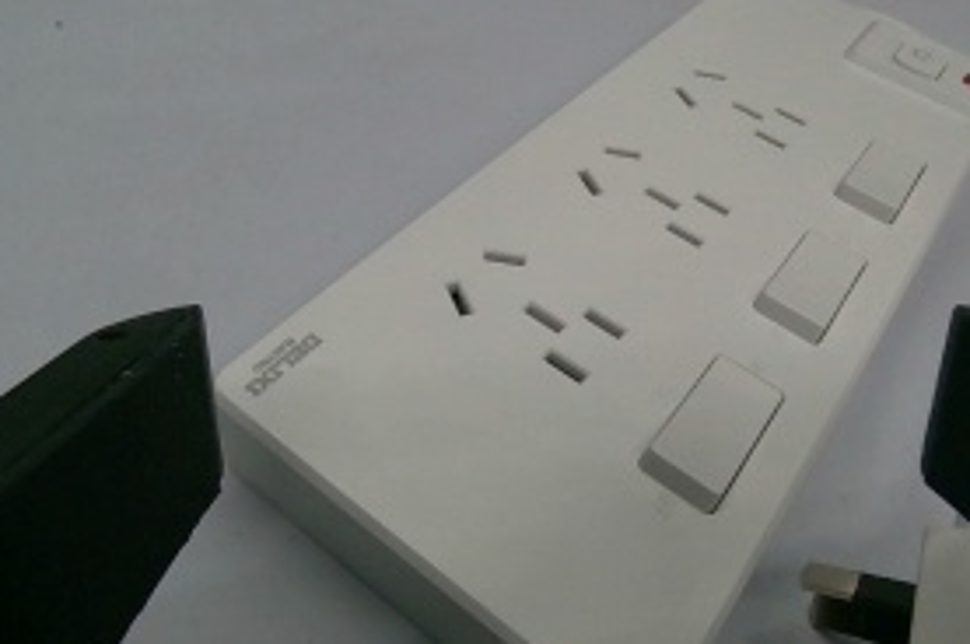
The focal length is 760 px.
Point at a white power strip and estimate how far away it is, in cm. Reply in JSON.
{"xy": [541, 407], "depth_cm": 12.9}
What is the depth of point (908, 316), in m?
0.19
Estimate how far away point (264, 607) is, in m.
0.13
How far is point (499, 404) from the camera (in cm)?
12.9
